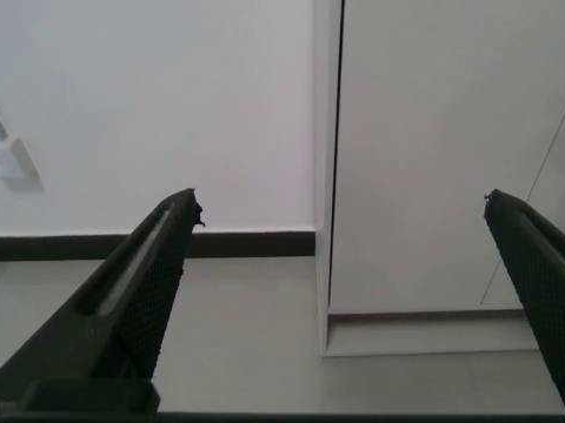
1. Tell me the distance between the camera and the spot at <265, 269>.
68.9 cm.
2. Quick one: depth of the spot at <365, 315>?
It's 59.7 cm away.
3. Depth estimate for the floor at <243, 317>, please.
Roughly 62.3 cm from the viewpoint.
